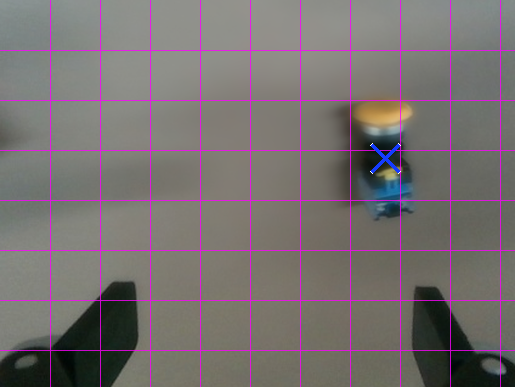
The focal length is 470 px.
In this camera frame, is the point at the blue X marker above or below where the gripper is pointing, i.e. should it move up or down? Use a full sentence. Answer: In my own camera frame, to point at the point at the blue X marker I have to go up.
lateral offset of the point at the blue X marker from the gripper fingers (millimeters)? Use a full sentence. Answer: With respect to the gripper tips, the lateral displacement of the point at the blue X marker is 64 mm to the right.
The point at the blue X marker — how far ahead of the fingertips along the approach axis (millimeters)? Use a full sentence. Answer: Ignoring sideways offset, the point at the blue X marker is ahead of the fingertips along the gripper's axis by 155 mm.
